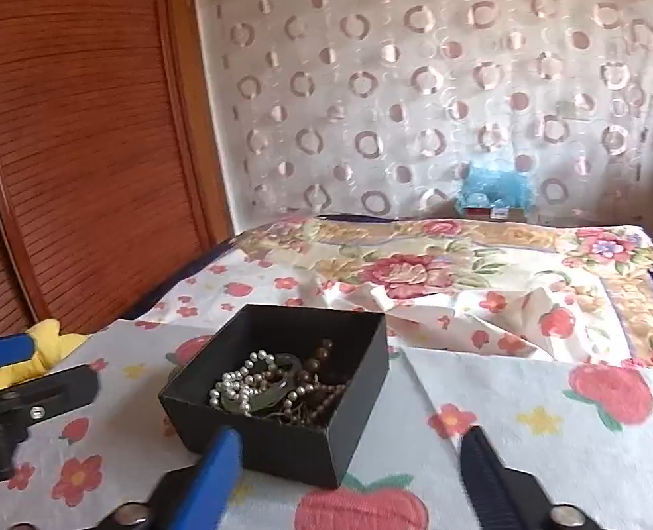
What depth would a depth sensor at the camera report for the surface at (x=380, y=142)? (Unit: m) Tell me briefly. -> Estimated at 2.03 m.
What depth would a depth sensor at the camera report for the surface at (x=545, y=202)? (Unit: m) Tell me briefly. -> Estimated at 1.84 m.
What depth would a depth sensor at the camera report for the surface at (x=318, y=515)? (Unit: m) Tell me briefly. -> Estimated at 0.21 m.
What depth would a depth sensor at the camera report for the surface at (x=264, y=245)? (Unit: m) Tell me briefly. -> Estimated at 1.35 m.
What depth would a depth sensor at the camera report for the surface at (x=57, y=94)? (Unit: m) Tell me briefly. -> Estimated at 0.81 m.
